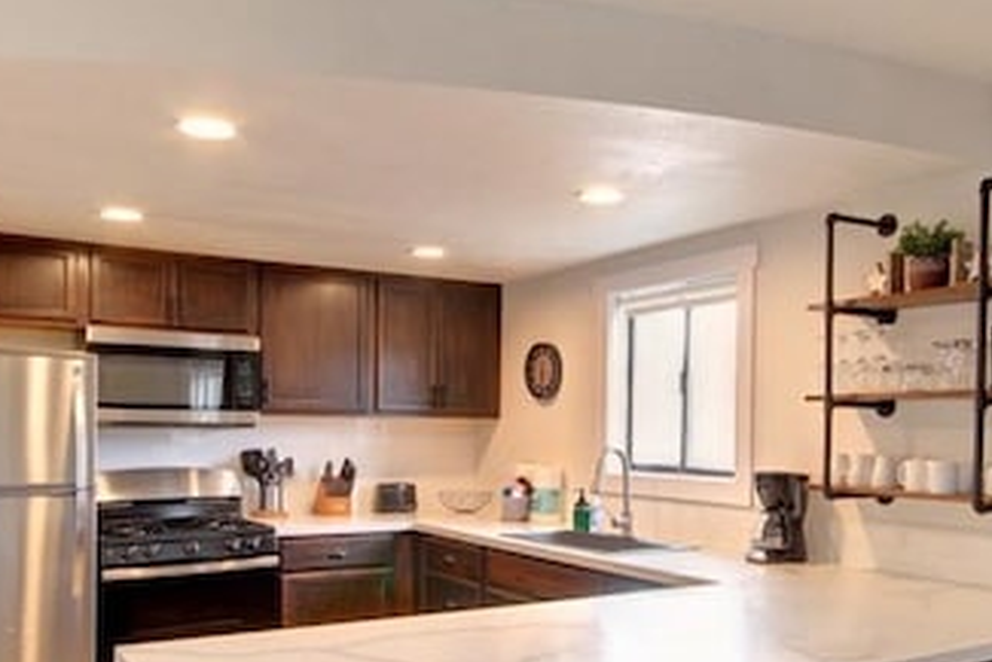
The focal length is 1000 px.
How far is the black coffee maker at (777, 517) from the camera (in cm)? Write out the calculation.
Edges: (781, 471), (777, 563)
Real size: about 32.2 cm
Size in the image = sqrt((781 - 777)^2 + (563 - 471)^2) = 92 px
Distance from the camera = focal length * real size / size in the image = 1000 * 32.2 / 92 = 350.0 cm
